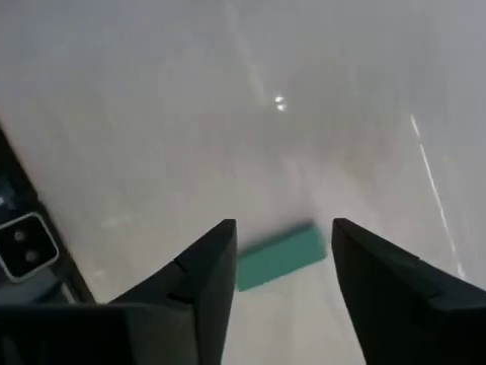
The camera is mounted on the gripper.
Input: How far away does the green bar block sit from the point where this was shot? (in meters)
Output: Maybe 0.244m.
